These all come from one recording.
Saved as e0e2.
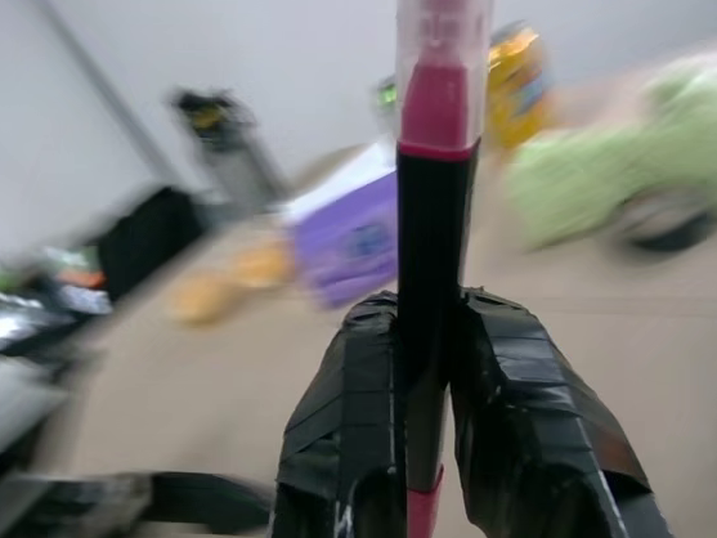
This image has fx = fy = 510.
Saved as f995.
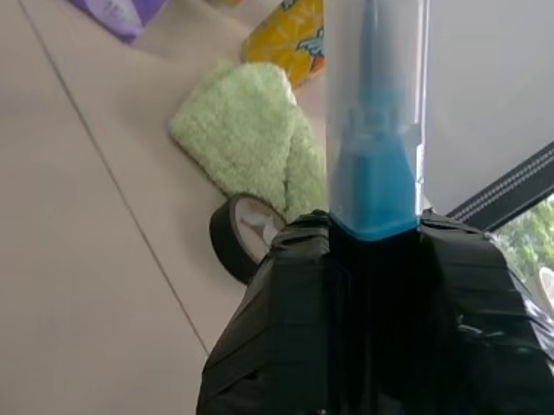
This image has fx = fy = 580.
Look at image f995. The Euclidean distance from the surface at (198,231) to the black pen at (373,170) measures 224 mm.
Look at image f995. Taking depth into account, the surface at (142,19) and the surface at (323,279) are 290 mm apart.
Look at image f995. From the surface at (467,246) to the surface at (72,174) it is 212 mm.
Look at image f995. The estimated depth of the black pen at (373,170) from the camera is 72 mm.
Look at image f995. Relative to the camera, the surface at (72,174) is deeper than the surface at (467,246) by 178 mm.
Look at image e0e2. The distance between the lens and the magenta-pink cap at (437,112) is 66 mm.
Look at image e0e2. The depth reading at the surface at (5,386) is 175 mm.
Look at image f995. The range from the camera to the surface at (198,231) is 290 mm.
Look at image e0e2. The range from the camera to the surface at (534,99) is 398 mm.
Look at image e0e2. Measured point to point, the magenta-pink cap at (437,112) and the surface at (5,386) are 181 mm apart.
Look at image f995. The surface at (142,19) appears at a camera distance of 322 mm.
